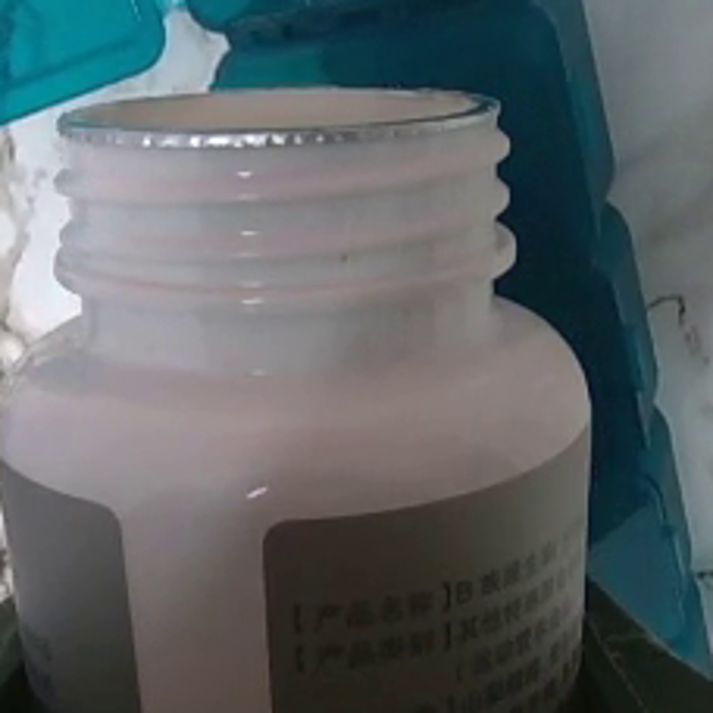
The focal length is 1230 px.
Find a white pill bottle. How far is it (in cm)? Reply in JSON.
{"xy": [292, 467], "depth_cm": 8.2}
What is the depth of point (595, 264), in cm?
13.1
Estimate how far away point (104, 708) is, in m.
0.092
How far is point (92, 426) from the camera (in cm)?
8.7
